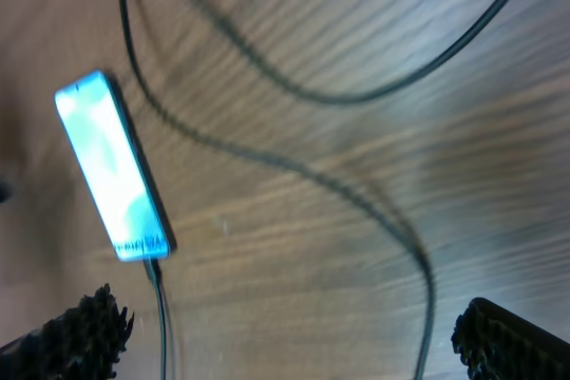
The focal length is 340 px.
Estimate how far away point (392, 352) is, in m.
0.24
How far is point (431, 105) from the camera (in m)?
0.19
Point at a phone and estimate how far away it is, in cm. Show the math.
Location: (90, 103)
Endpoints: (80, 79), (151, 258)
Span in pixels = sqrt((151 - 80)**2 + (258 - 79)**2) = 193 px
Real span ~ 15.8 cm
Depth = focal length * real span / span in pixels = 340 * 15.8 / 193 = 27.8 cm
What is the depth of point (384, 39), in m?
0.19
